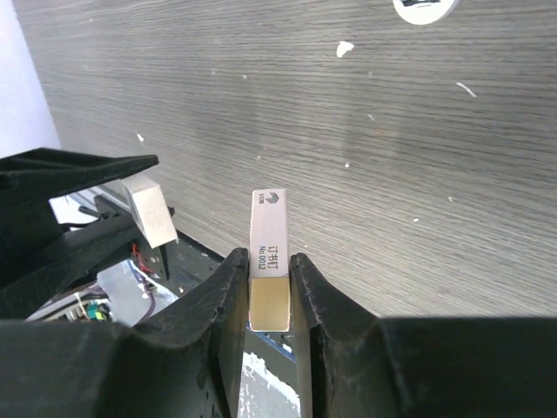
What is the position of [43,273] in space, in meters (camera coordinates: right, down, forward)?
(-0.120, 0.033, 0.189)

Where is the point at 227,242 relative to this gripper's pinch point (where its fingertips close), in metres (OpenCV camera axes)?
(-0.044, 0.012, 0.204)

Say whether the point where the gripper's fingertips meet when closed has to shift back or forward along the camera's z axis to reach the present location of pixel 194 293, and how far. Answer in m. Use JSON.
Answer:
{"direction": "back", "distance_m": 0.051}

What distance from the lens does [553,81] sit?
0.448 feet

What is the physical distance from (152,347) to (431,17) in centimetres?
16.1

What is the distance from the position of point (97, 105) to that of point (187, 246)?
8.29 inches

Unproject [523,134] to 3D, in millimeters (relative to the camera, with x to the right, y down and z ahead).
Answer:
(98, -30, 150)

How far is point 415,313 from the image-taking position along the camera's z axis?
0.223m

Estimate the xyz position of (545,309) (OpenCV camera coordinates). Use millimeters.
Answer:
(121, 45, 169)

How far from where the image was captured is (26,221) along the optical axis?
0.217 meters

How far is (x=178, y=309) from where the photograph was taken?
0.281 feet

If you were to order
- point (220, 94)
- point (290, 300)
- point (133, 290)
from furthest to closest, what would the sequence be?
point (133, 290), point (220, 94), point (290, 300)

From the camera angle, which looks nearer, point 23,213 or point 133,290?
point 23,213

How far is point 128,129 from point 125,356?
0.422m

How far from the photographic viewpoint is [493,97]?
15.2 cm

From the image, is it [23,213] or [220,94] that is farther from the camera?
[220,94]

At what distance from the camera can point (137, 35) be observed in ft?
1.081

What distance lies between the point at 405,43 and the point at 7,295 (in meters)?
0.218

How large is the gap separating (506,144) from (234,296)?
12.9 cm

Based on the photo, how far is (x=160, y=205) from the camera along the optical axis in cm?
18.2

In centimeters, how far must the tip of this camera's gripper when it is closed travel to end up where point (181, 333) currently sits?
8.2

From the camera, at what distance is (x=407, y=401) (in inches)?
1.18

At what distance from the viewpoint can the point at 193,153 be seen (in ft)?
1.103

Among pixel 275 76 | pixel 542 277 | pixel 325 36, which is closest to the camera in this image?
pixel 542 277

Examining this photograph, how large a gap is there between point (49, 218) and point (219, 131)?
0.134m

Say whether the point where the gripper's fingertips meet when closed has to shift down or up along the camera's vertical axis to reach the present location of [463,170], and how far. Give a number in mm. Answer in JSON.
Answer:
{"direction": "up", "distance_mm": 38}

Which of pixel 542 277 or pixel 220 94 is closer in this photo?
pixel 542 277
